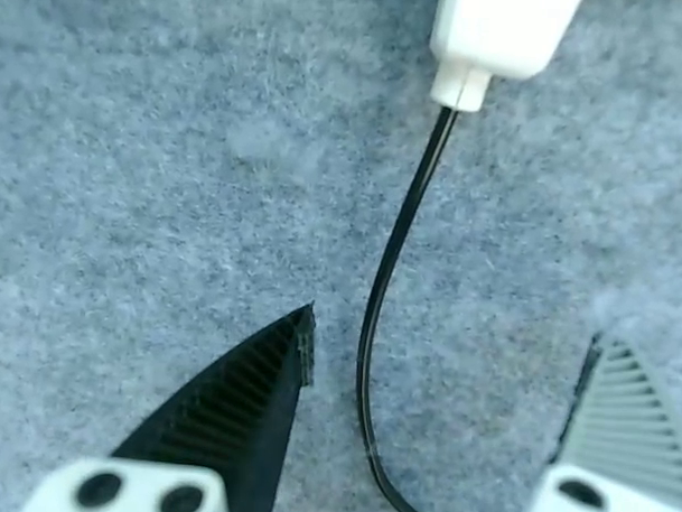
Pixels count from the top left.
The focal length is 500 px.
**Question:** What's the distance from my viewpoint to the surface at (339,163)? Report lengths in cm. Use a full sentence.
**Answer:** The depth at the surface at (339,163) is 11.8 centimetres.

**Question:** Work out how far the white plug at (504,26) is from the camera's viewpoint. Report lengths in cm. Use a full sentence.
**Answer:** From the viewpoint of this photo, the white plug at (504,26) is 8.1 centimetres away.

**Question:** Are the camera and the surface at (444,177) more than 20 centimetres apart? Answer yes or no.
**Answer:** No.

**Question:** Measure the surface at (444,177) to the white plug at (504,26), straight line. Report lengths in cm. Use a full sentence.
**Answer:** distance from the surface at (444,177) to the white plug at (504,26) is roughly 4.1 centimetres

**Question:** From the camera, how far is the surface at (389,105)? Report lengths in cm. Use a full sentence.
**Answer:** The distance between the lens and the surface at (389,105) is 11.2 centimetres.

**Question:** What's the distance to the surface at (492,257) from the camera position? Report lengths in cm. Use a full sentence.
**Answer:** The surface at (492,257) appears at a camera distance of 12.3 centimetres.

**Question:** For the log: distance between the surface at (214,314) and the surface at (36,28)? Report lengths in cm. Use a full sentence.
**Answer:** The surface at (36,28) lies at a distance from the surface at (214,314) of about 7.8 centimetres.

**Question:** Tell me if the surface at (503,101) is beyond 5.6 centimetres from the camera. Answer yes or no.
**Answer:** Yes.

